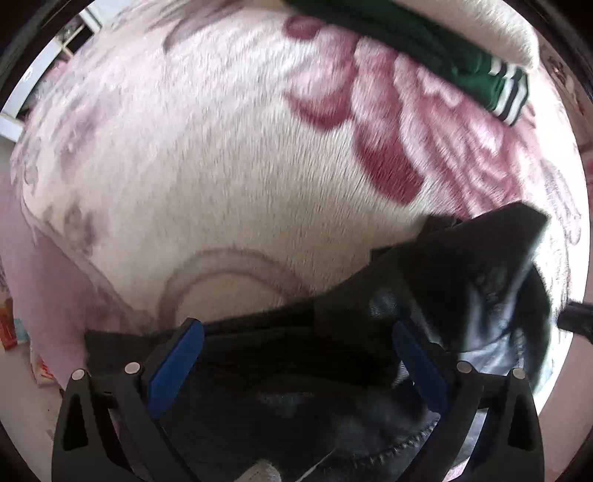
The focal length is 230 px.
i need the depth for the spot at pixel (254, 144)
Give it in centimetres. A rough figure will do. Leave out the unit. 16
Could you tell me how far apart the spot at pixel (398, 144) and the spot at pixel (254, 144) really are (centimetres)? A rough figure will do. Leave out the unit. 11
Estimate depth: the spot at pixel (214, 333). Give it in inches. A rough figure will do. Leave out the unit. 6
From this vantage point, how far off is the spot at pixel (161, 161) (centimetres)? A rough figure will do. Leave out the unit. 15
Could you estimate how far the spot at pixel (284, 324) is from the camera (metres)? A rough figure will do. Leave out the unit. 0.15
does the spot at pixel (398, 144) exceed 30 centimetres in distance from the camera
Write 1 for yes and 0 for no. 0
